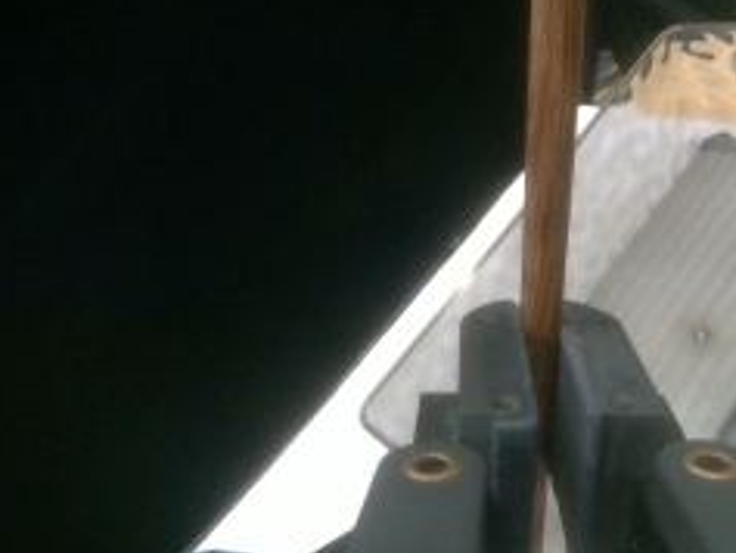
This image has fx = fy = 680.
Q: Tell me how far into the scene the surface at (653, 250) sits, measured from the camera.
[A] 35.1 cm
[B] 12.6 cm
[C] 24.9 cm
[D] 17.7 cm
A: [A] 35.1 cm
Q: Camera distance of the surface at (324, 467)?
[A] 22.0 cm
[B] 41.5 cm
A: [B] 41.5 cm
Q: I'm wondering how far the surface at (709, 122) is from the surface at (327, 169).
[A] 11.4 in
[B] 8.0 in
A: [A] 11.4 in
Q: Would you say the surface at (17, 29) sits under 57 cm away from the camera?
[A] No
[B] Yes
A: [B] Yes
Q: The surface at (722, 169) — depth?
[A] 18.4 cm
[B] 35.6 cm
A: [B] 35.6 cm
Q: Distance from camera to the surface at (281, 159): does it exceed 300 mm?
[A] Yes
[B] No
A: [A] Yes
